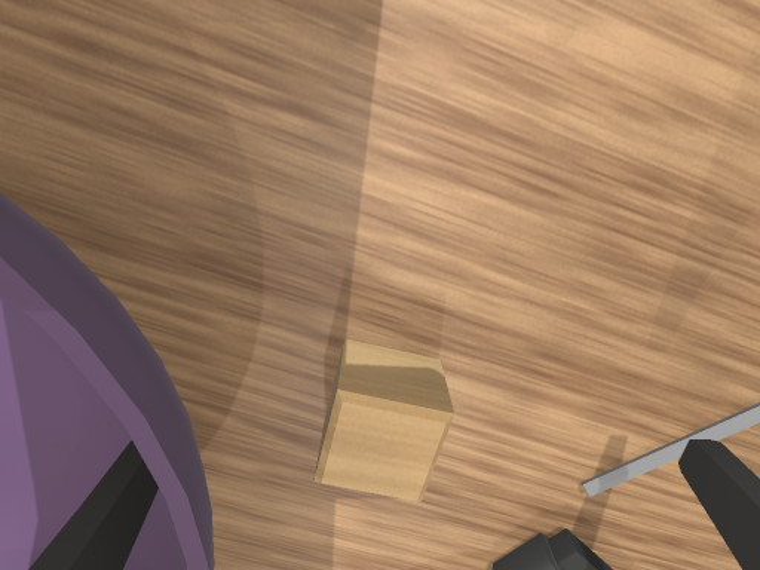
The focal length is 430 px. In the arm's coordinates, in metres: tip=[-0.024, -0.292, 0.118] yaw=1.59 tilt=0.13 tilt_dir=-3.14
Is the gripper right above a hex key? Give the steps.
Hex key: pixel (671, 450)
Where the gripper would land: (416, 392)
Gap right in the picture ~ 0.064 m
Gap up in the picture ~ -0.015 m
Picture right, in the arm's axes = (cos(yaw), sin(yaw)) = (cos(1.59), sin(1.59)) = (-0.019, 1.000)
Picture up, in the arm's axes = (-sin(yaw), cos(yaw)) = (-1.000, -0.019)
Move = gap right * picture right + gap up * picture up = 0.064 * (-0.019, 1.000) + (-0.015) * (-1.000, -0.019) = (0.014, 0.064) m
New position = tip + move = (-0.024, -0.292) + (0.014, 0.064) = (-0.010, -0.228) m
Length of the move = sqrt(0.014**2 + 0.064**2) = 0.066 m
Lined up (within 0.02 m)? 0.066 >= 0.02, so no
